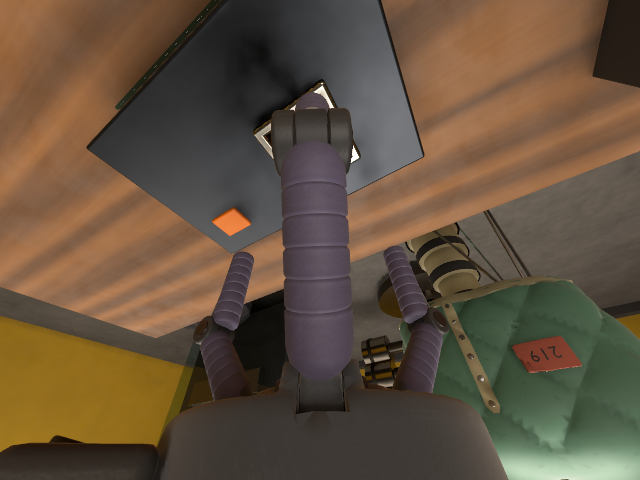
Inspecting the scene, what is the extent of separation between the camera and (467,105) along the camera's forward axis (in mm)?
179

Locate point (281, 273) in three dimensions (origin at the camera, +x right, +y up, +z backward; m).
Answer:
(-0.056, -0.049, -0.328)

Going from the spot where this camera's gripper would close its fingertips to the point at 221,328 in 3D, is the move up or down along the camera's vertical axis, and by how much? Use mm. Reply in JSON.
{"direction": "down", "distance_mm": 57}

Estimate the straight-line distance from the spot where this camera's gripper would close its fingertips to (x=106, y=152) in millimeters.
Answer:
139

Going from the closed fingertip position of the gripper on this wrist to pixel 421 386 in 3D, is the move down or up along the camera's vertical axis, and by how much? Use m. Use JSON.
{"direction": "down", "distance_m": 0.066}

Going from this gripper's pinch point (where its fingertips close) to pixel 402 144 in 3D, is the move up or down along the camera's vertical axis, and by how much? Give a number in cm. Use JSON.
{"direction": "up", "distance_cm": 4.9}

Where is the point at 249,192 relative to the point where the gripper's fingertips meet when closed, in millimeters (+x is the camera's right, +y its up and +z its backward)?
(-50, 23, -33)

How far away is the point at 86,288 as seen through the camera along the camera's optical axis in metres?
0.339

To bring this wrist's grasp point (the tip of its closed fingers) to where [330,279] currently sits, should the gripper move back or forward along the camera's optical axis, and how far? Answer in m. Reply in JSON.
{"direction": "back", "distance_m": 0.091}

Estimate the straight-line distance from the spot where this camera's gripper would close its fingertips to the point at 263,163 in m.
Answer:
0.056

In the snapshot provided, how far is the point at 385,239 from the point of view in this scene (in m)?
0.284

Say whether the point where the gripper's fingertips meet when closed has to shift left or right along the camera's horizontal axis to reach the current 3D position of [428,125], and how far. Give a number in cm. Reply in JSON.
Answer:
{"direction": "right", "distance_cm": 9.2}

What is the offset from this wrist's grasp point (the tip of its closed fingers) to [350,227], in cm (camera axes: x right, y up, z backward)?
(3.8, 0.3, -13.5)

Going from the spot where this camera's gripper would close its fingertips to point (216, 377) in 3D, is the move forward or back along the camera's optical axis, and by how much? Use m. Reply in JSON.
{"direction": "back", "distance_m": 0.041}

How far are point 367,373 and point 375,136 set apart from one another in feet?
5.570

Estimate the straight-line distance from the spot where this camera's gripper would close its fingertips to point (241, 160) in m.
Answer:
0.066

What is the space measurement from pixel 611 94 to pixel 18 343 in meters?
3.479

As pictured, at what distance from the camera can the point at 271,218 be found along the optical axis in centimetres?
18.3

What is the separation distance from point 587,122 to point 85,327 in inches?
127.63

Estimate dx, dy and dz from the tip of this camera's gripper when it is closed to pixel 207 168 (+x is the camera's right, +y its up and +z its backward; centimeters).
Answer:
(-7.3, 3.6, -1.9)
